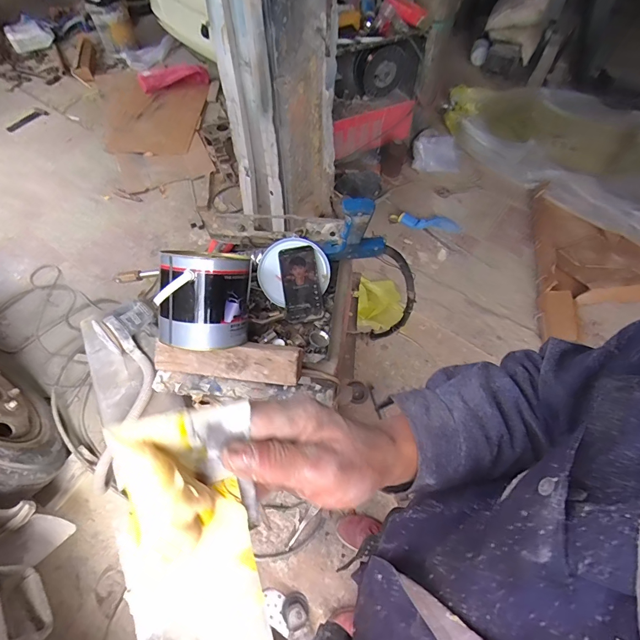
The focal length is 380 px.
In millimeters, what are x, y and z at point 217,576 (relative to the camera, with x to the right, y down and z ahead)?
(-67, 167, 247)

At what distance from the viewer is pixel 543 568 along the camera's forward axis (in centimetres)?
21.1

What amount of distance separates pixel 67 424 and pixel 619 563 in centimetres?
181.4

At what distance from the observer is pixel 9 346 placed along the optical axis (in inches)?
68.24

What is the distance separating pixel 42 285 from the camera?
1.941 metres

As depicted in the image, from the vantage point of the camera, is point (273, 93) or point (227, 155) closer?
point (273, 93)

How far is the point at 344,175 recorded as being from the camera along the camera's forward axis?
7.216ft

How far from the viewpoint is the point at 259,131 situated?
155.7 centimetres

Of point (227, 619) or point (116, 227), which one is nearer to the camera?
point (227, 619)

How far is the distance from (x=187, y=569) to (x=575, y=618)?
218 mm

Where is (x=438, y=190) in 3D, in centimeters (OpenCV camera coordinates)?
(72.2, -79.2, 230.6)

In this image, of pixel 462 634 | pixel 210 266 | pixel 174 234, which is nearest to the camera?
pixel 462 634

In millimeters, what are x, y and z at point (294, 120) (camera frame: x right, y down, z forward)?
(-103, -816, 1548)

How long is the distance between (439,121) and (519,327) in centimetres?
152.1

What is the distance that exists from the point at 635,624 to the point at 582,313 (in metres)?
2.014

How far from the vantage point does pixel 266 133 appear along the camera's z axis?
1529 millimetres

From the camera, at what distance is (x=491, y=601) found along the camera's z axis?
238 mm

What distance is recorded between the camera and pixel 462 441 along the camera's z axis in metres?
0.324

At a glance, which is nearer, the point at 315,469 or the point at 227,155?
the point at 315,469

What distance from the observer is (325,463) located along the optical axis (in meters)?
0.242

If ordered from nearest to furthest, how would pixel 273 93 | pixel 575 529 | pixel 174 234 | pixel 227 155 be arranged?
1. pixel 575 529
2. pixel 273 93
3. pixel 174 234
4. pixel 227 155

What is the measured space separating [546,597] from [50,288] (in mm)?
2303

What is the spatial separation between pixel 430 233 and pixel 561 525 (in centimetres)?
202.7
